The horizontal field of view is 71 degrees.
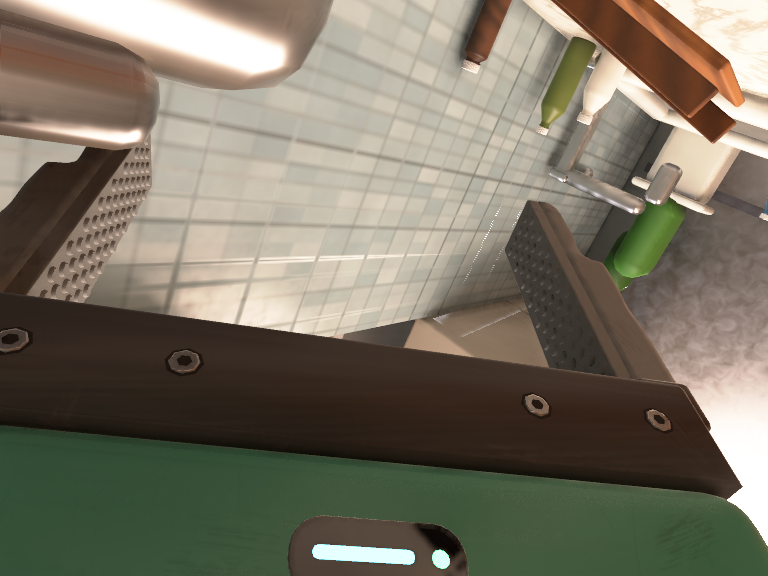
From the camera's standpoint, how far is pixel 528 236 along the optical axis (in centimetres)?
16.1

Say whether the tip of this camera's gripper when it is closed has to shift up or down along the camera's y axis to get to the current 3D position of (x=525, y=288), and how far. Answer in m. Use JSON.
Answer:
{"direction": "down", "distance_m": 0.029}

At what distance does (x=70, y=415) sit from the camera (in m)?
0.061

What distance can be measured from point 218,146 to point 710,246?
2.168 m

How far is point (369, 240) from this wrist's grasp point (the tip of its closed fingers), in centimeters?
107.3

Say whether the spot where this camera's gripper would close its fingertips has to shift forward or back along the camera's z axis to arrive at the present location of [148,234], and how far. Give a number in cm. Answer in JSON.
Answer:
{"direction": "forward", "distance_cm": 64.7}

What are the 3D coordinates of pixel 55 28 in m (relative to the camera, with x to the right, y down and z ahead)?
(-0.042, -0.033, 0.069)

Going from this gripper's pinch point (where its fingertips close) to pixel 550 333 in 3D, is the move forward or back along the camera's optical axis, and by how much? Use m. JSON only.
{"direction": "back", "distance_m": 0.024}

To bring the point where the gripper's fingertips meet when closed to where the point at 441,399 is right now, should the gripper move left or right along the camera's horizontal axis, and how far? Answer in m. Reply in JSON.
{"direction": "right", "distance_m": 0.020}

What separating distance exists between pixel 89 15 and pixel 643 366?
12.5 centimetres

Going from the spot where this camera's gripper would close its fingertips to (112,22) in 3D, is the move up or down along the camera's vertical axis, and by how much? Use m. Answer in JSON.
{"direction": "up", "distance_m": 0.018}

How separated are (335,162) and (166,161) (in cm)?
33.9

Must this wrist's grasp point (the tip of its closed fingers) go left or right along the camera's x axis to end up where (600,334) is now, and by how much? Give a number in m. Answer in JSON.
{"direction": "right", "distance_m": 0.060}

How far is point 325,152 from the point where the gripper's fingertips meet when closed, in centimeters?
86.1

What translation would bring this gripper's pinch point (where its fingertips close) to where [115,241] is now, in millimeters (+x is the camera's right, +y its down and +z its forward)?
(-53, 18, -32)

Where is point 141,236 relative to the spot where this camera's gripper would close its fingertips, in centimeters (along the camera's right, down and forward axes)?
(-35.2, -4.8, 64.1)

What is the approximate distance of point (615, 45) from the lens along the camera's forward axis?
466 mm

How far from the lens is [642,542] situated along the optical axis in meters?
0.065

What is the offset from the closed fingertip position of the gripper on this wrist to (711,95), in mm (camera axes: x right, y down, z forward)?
(273, -125, 265)

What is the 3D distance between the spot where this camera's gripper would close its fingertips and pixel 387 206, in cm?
106.5
